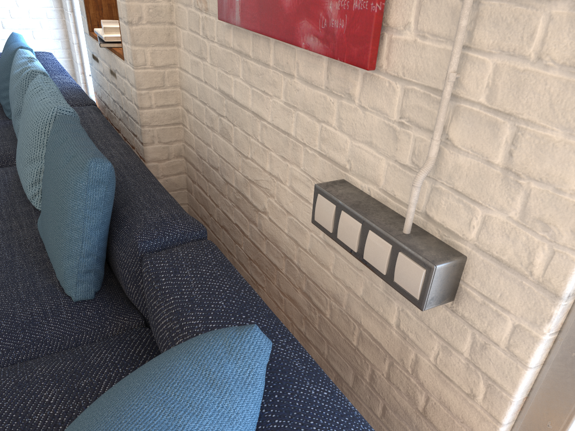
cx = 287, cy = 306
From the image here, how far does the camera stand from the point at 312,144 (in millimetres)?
1244

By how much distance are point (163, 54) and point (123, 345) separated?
1.23 m

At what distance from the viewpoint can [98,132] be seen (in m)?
1.97

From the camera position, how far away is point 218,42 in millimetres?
1574

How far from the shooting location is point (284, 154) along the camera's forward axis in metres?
1.38

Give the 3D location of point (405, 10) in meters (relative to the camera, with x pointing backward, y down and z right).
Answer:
(-0.87, -0.53, 0.21)

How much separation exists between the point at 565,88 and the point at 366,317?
67 centimetres

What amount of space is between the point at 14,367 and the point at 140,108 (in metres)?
1.20

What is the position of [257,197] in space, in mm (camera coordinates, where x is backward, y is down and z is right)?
(-1611, -358, -99)

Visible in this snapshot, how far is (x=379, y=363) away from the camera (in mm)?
1229

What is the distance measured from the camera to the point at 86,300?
1452 millimetres

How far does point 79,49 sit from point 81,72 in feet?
0.54

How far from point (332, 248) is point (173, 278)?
415 millimetres

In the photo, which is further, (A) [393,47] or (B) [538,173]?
(A) [393,47]

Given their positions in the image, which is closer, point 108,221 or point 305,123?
point 305,123

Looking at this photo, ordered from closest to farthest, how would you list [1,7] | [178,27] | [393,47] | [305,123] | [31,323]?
[393,47], [305,123], [31,323], [178,27], [1,7]

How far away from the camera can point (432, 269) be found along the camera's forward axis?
0.86 metres

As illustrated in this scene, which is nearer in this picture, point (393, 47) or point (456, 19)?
point (456, 19)

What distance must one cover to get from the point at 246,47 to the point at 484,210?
94cm

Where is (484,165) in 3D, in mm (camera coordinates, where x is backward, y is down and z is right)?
(-808, -233, 326)

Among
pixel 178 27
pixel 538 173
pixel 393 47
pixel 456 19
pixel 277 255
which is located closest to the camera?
pixel 538 173

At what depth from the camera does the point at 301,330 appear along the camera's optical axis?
5.17 feet

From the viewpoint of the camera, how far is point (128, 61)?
1917mm
